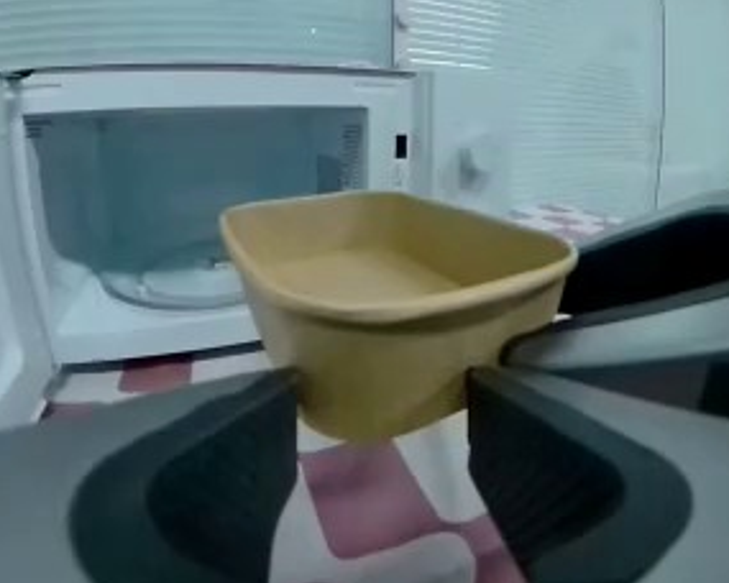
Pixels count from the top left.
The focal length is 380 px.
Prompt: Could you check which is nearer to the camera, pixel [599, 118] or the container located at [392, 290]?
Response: container located at [392, 290]

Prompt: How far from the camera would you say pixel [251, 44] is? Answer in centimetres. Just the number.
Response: 56.0

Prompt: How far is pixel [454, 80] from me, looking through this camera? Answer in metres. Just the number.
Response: 0.292

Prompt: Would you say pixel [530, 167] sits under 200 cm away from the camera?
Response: yep

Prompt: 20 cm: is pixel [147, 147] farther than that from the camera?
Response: yep

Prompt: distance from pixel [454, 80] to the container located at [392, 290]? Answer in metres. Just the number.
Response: 0.232

